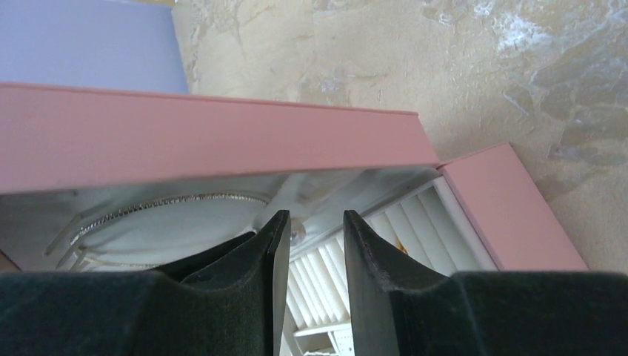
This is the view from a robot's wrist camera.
Q: Can you tell how far point (316, 171) is from the camera?
A: 11.8cm
Q: Which object, point (390, 272) or point (408, 15), has more distance to the camera?
A: point (408, 15)
Q: How far off is point (598, 158) from whoever took this picture?
A: 16.5cm
Q: Can you measure point (558, 194) to point (408, 15)?
A: 15.2cm
